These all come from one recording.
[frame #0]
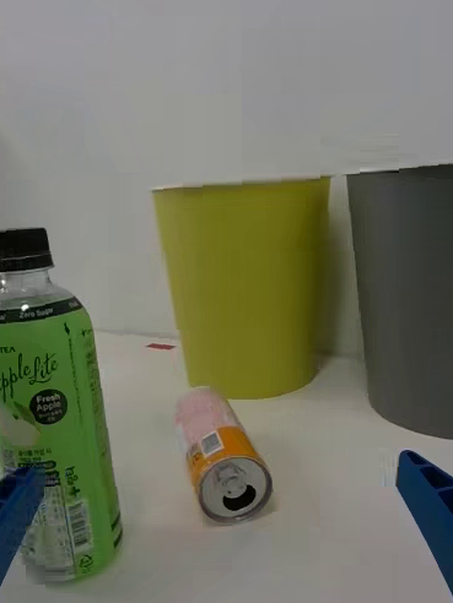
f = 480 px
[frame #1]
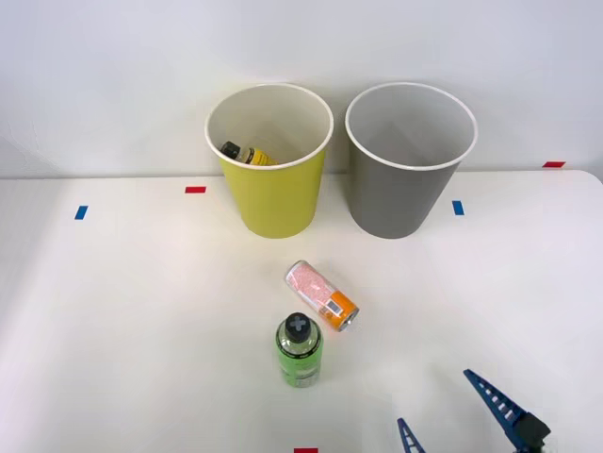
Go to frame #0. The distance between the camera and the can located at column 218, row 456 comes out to 0.312 m.
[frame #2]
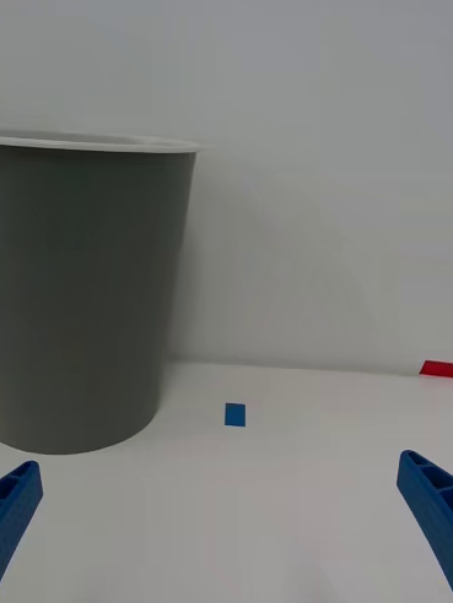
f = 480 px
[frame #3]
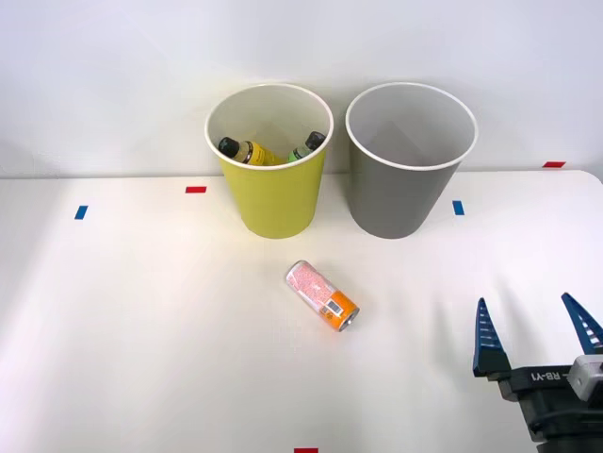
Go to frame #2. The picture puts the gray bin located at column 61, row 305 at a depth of 0.316 m.
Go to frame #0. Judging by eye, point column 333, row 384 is 0.547 m from the camera.
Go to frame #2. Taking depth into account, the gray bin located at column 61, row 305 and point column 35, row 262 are 0.033 m apart.
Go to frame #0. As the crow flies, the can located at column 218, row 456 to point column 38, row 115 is 0.723 m.
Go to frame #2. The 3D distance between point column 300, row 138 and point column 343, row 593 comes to 0.370 m.
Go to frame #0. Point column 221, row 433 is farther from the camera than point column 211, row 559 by 0.054 m.
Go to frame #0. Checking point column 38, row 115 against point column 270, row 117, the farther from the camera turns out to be point column 38, row 115.
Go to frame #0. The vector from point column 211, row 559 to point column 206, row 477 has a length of 0.049 m.
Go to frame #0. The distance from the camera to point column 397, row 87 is 0.523 m.
